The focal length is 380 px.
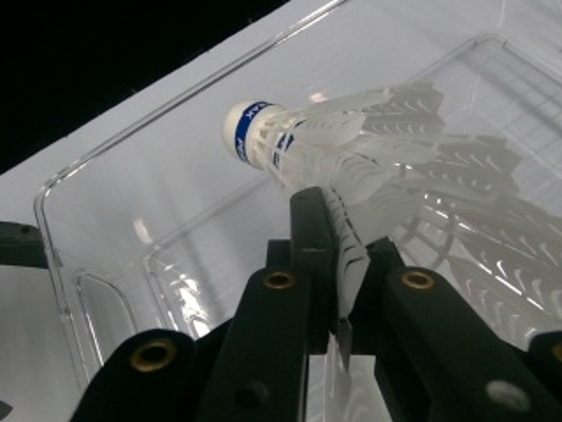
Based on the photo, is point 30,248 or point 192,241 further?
point 192,241

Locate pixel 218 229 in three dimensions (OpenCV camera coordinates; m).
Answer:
(-0.035, 0.010, 0.218)

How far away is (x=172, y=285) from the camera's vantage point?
0.689 ft

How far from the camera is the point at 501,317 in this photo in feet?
0.529

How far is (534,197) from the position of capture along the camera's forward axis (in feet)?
0.589

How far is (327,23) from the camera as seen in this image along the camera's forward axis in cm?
27.1

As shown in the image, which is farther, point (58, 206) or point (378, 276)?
point (58, 206)

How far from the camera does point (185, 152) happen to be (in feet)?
0.824

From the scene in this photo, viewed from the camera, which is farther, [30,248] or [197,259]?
[197,259]

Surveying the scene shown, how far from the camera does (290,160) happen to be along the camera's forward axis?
0.126 metres

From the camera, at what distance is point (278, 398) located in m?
0.048

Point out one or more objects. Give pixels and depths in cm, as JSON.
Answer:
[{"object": "white shuttlecock", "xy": [346, 166], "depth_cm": 11.0}]

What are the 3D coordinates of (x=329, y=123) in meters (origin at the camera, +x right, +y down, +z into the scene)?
(0.016, -0.029, 0.126)

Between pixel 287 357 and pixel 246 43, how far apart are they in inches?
10.85

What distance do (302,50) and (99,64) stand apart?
178mm

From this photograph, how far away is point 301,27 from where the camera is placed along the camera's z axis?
0.909 feet

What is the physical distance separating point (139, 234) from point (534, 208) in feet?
0.692
